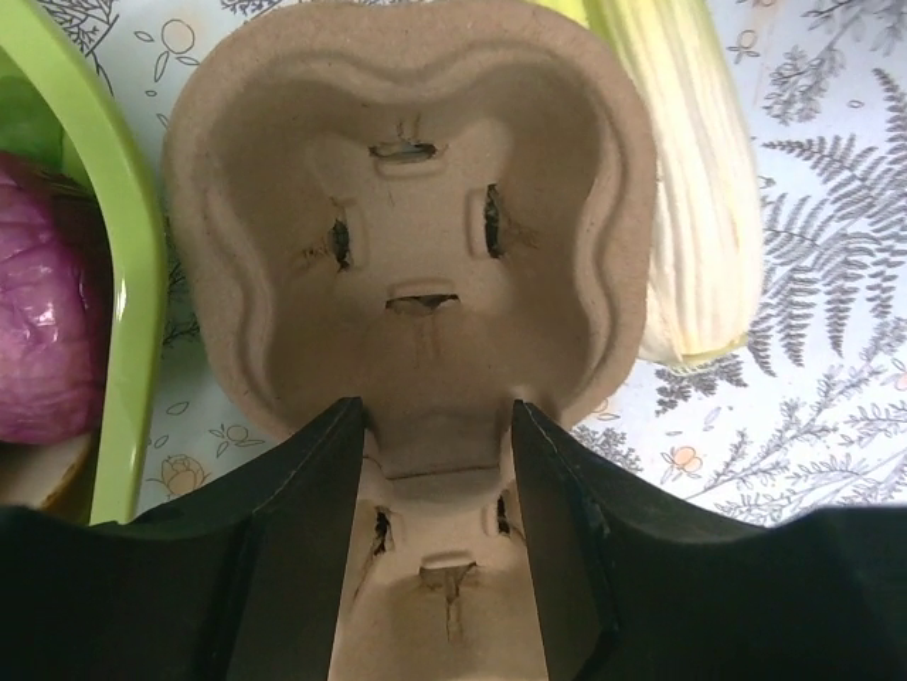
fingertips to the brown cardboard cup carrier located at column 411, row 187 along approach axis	53 mm
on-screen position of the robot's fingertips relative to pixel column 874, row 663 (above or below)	above
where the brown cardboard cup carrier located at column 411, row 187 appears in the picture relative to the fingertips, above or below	above
